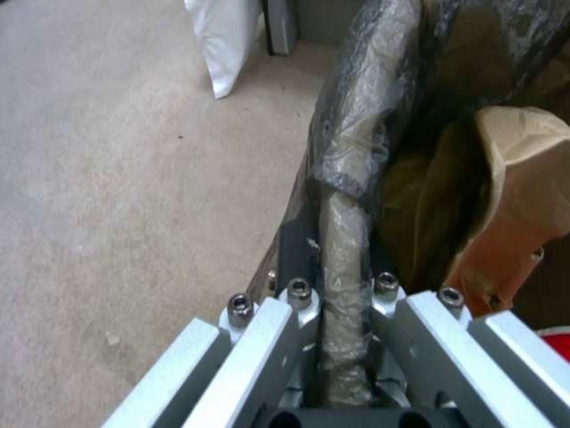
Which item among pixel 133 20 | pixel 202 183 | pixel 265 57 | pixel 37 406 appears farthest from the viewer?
pixel 133 20

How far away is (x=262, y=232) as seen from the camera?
588 mm

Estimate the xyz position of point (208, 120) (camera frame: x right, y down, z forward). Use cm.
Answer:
(-20.3, -19.2, 78.4)

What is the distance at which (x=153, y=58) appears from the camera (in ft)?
3.210

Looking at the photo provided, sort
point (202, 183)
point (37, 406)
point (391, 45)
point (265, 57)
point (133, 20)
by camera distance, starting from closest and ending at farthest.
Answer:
1. point (391, 45)
2. point (37, 406)
3. point (202, 183)
4. point (265, 57)
5. point (133, 20)

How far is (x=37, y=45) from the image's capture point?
1.134 meters

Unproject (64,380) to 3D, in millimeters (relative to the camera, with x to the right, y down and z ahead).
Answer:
(-380, 216, 500)

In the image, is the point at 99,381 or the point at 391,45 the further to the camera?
the point at 99,381

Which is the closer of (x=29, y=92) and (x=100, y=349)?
(x=100, y=349)

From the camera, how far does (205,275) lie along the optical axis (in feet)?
1.846

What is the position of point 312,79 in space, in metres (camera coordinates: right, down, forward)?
(0.081, -0.286, 0.816)

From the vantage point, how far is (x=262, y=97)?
0.804 meters

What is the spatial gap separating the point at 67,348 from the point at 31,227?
291 mm

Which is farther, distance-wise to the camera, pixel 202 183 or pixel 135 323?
pixel 202 183

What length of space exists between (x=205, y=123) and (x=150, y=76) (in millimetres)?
301

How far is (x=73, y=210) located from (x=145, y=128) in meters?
0.237

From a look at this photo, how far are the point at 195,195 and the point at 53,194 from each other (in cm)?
37.5

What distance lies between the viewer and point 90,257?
614 millimetres

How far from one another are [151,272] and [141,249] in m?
0.056

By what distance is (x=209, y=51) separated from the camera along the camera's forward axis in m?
0.777

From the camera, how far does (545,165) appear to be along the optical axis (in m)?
0.128

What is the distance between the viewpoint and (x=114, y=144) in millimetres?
784

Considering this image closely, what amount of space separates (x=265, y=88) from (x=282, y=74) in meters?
0.066
